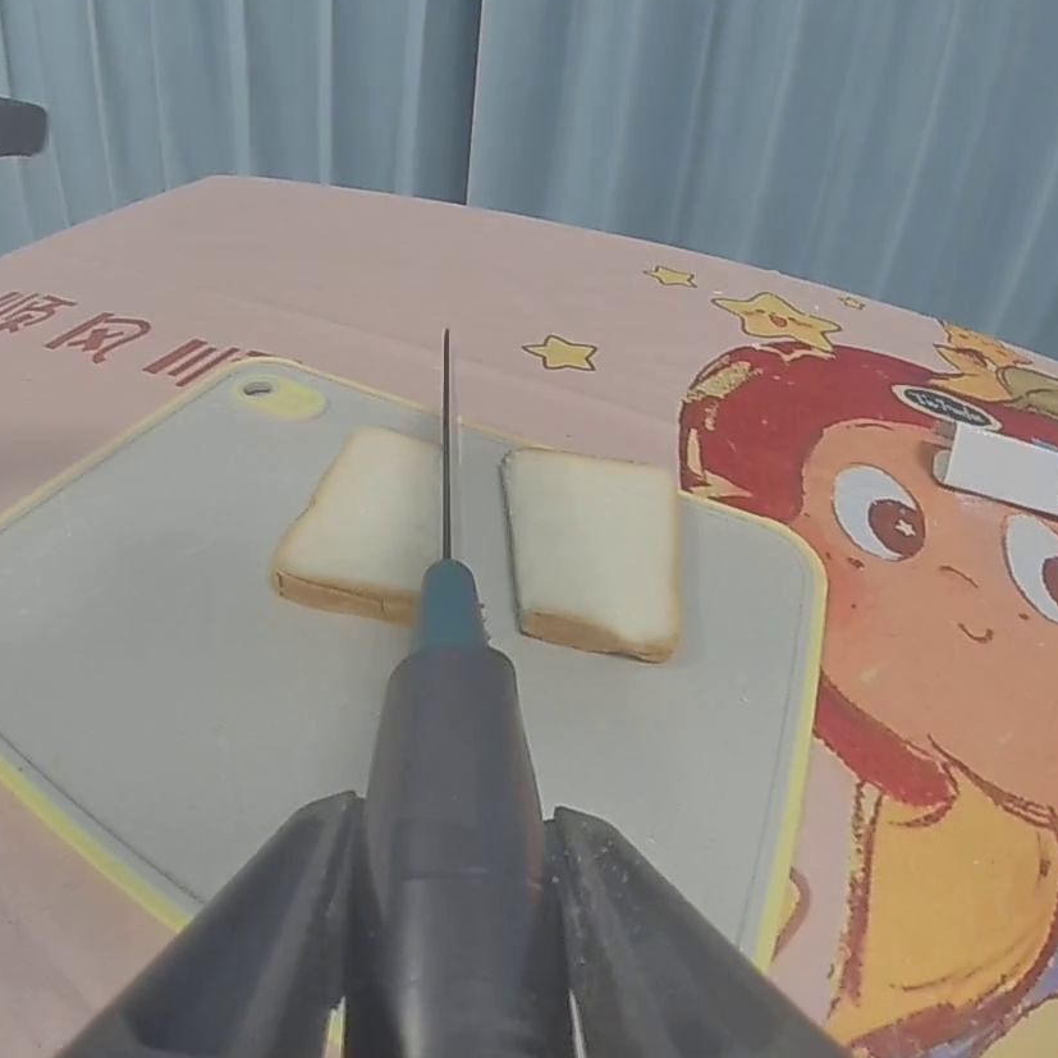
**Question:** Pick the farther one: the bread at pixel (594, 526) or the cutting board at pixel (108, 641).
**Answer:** the bread

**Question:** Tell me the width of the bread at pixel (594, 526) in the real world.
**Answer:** 5 centimeters

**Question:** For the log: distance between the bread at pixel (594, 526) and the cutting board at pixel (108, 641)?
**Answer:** 15 centimeters

